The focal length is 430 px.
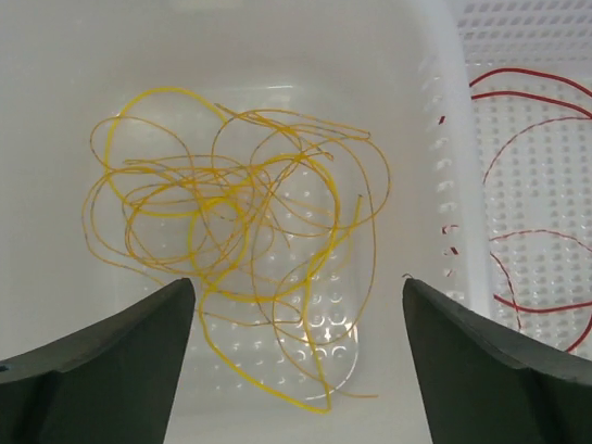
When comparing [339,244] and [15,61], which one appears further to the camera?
[339,244]

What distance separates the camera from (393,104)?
0.29m

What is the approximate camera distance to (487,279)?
21.7 centimetres

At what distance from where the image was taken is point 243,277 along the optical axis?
0.36m

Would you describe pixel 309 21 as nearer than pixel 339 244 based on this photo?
Yes

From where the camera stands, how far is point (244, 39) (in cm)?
32.4

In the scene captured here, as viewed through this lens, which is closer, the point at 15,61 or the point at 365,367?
the point at 15,61

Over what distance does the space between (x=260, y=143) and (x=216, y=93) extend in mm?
56

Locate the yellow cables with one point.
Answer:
(234, 222)

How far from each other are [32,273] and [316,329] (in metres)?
0.21

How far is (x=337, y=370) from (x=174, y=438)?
5.85 inches

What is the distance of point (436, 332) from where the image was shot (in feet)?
0.39

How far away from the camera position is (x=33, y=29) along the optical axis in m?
0.26

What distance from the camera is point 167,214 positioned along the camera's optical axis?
0.36 m

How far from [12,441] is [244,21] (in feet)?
0.99

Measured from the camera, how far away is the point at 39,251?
28.4cm

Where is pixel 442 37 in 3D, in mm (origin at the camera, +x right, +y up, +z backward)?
(78, 100, -234)

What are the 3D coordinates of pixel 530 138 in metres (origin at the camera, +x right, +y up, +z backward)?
(0.205, 0.073, -0.375)
